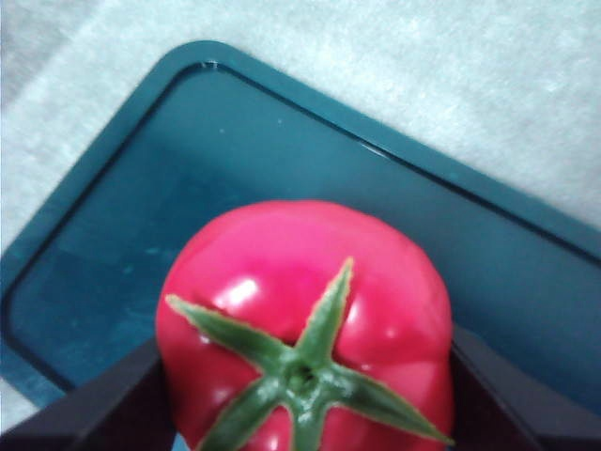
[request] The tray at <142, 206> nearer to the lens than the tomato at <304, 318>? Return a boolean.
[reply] false
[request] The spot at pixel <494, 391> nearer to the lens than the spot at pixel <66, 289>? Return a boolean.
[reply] true
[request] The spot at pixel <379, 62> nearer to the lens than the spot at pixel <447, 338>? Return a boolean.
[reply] false
